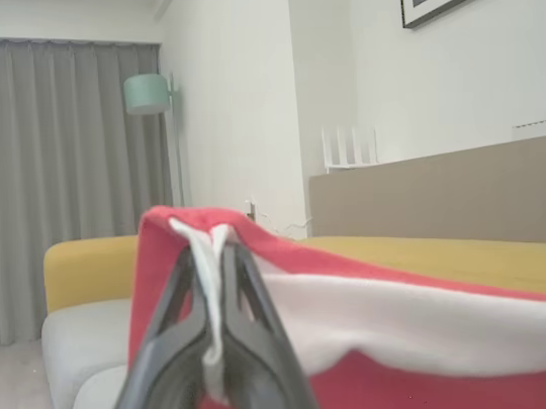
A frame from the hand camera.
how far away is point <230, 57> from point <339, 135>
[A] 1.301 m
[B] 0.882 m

B

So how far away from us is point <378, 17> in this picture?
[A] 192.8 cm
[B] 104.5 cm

A

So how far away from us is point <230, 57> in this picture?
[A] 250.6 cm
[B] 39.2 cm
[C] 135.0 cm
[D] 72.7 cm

A

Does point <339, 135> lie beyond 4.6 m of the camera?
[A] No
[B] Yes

A

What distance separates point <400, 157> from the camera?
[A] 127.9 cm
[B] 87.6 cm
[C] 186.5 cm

C

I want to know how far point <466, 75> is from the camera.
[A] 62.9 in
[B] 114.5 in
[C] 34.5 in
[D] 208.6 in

A

